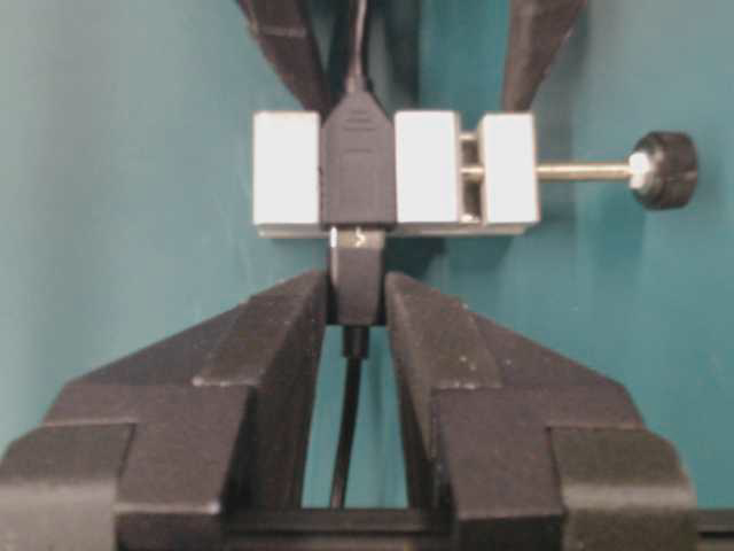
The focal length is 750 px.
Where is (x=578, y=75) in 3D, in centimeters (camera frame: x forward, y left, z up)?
(19.6, -5.7, 5.6)

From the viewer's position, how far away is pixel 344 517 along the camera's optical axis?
0.075 metres

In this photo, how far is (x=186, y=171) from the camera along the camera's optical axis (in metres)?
0.189

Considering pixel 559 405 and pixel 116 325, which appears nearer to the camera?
pixel 559 405

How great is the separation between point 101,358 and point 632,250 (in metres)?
0.138

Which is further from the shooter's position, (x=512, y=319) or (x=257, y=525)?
(x=512, y=319)

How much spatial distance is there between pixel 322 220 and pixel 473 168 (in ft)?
0.124

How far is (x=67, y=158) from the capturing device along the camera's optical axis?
0.188 metres

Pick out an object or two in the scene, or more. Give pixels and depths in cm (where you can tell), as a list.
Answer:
- small block (286, 161): 16.1 cm
- female connector (358, 161): 16.3 cm
- USB cable (356, 282)

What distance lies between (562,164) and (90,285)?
119 mm

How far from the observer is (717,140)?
19.7 centimetres

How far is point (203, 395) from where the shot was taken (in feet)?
0.270

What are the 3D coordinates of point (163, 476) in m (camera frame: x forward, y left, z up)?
(0.070, 0.019, -0.018)

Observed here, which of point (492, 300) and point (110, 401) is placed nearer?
point (110, 401)

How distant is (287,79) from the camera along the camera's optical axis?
0.536ft

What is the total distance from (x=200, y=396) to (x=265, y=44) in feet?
0.316

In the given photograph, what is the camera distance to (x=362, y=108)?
165 millimetres

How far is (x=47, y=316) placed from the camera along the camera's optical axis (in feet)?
0.604
